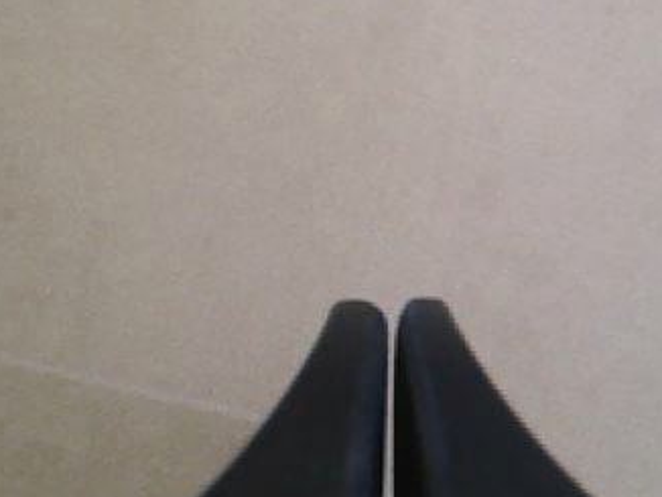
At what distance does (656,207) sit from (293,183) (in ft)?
0.37

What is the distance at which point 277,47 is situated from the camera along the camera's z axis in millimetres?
318

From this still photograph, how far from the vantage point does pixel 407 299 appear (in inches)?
11.86

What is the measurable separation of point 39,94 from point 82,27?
0.084 ft

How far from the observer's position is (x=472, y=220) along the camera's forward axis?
0.31 m

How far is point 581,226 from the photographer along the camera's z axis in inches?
12.11

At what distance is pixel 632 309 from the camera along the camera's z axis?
30.2 cm

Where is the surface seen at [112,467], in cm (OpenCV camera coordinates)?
(-5.9, 5.9, 28.9)

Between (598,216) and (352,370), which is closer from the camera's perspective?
(352,370)

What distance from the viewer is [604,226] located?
30.8cm

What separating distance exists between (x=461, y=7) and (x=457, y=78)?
0.03 m

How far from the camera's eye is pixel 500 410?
0.10m

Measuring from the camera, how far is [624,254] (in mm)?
306

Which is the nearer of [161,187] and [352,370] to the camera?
[352,370]

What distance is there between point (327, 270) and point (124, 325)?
6.0 centimetres

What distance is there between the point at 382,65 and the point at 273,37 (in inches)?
1.44

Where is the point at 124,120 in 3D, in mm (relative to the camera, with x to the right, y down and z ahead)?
(-64, -40, 311)

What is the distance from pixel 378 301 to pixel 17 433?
106 mm

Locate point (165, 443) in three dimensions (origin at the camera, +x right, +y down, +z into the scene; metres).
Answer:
(-0.045, 0.053, 0.291)

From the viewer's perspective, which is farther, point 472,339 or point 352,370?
point 472,339

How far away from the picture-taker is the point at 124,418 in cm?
29.2
